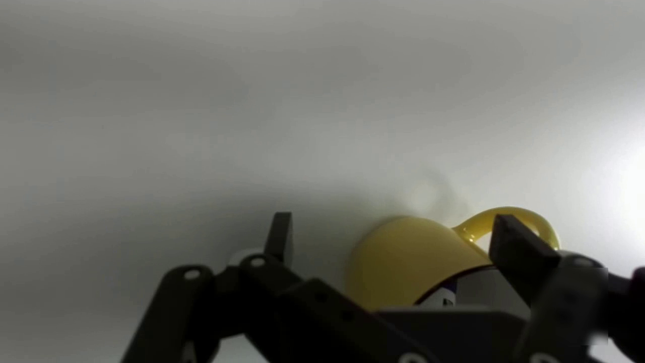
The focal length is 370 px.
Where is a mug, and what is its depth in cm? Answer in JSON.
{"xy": [415, 252], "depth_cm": 20.2}
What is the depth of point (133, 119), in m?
0.196
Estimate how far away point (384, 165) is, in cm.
23.6
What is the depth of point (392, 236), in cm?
22.8
